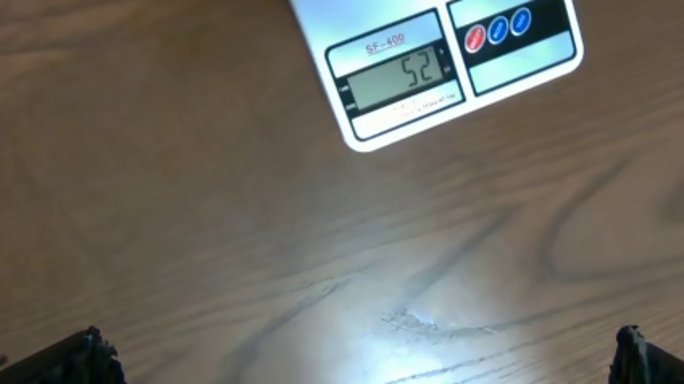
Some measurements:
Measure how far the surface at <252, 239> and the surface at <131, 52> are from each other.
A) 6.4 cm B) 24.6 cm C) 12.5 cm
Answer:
C
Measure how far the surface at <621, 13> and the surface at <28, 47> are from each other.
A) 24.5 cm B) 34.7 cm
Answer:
B
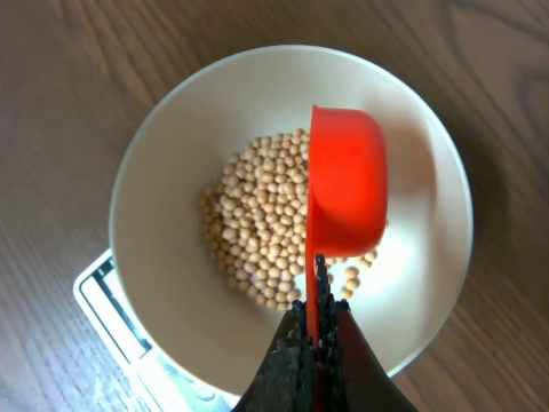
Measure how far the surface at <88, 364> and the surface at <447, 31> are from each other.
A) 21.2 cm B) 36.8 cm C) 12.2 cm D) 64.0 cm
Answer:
B
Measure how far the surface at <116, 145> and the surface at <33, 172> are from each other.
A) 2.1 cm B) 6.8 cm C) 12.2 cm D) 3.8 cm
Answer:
B
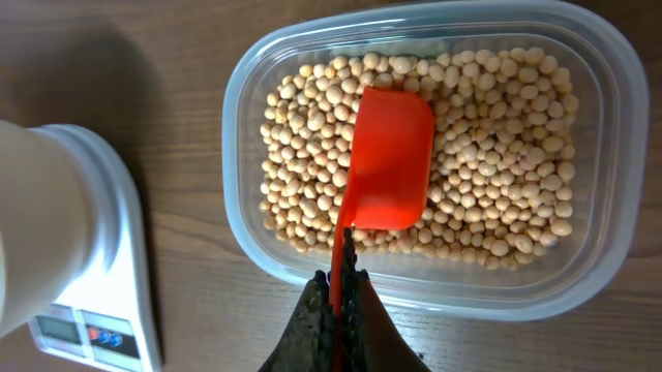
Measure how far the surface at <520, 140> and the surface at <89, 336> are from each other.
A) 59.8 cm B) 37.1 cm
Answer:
B
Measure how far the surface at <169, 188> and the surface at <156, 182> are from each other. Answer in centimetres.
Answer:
1.4 cm
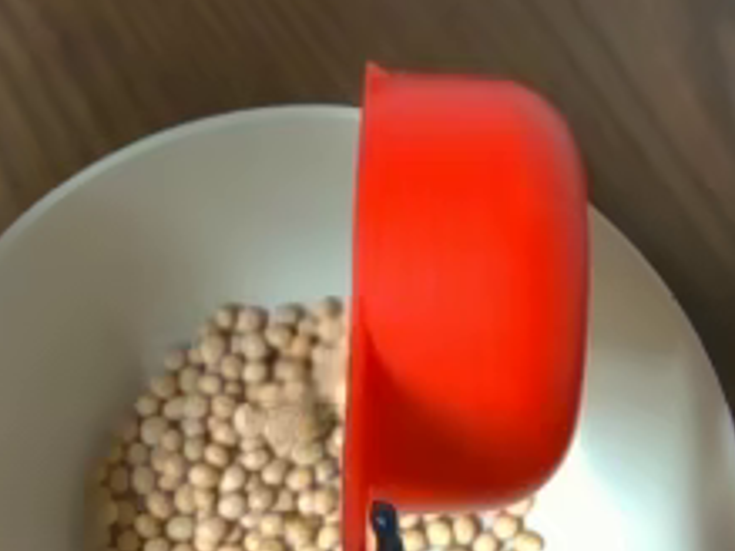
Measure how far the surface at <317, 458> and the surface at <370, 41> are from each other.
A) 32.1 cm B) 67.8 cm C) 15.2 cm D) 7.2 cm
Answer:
C
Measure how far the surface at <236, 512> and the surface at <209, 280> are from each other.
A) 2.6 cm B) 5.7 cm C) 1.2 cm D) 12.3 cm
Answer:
B
